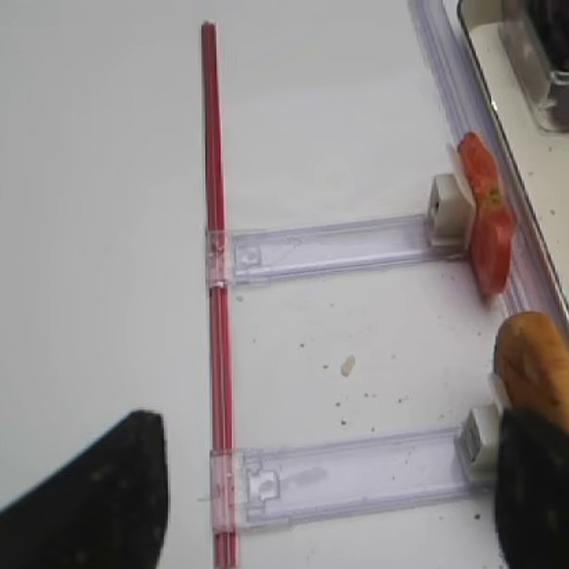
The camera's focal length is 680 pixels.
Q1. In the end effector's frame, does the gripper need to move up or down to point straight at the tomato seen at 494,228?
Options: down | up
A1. down

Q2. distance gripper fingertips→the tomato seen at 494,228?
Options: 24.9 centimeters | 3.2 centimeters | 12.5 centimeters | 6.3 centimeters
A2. 24.9 centimeters

